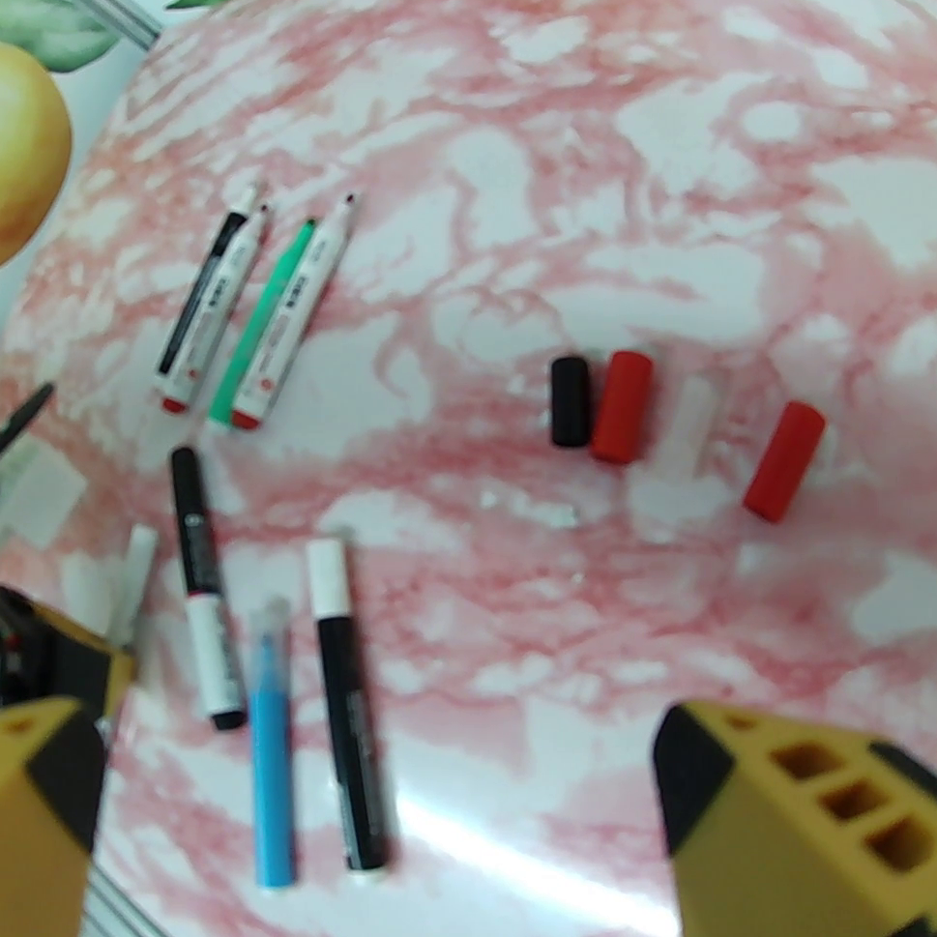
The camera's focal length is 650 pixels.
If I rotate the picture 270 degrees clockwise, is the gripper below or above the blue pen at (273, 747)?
above
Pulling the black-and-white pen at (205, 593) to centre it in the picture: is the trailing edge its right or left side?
left
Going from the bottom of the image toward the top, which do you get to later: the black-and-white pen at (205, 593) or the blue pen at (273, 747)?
the black-and-white pen
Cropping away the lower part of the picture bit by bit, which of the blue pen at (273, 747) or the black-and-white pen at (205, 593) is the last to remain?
the black-and-white pen
